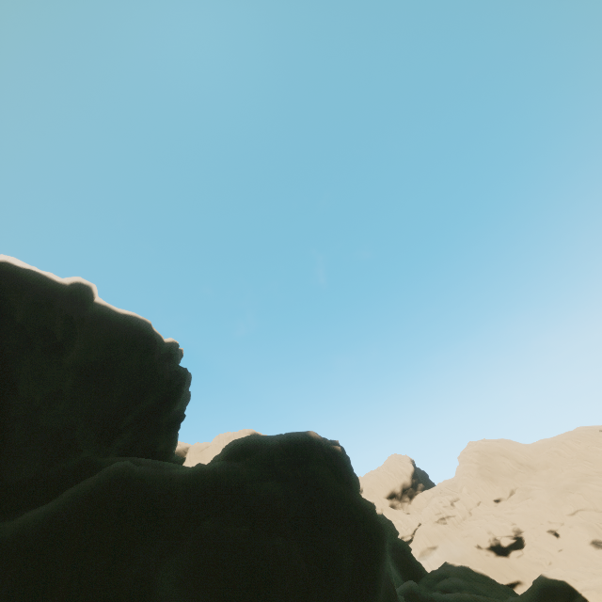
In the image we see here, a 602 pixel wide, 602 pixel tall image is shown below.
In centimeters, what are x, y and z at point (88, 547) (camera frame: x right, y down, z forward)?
(-1060, 1234, 1505)

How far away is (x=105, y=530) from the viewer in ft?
51.8

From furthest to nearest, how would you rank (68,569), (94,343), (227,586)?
1. (94,343)
2. (68,569)
3. (227,586)

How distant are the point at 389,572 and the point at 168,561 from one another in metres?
11.7

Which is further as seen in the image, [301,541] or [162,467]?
[162,467]

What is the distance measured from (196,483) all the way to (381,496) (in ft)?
223

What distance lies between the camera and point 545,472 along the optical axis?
176 ft

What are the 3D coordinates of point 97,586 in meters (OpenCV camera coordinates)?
(-9.64, 13.52, 14.25)

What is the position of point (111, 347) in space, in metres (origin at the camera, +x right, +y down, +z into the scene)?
(-19.23, 4.72, 30.53)

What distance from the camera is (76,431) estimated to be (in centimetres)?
2256

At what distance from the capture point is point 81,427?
911 inches

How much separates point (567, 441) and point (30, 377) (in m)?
77.1

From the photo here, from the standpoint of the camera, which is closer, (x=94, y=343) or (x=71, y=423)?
(x=71, y=423)

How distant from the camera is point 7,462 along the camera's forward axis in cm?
1903

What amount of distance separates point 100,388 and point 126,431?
4.57 metres

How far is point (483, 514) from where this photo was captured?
2167 inches

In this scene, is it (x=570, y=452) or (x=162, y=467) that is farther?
(x=570, y=452)

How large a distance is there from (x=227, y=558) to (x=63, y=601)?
299 inches

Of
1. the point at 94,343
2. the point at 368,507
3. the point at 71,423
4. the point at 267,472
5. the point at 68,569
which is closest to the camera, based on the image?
the point at 68,569

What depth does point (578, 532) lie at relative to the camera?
1672 inches

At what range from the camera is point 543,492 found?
1939 inches

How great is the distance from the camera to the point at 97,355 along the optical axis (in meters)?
29.5

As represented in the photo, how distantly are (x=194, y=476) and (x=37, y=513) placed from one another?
26.6 ft
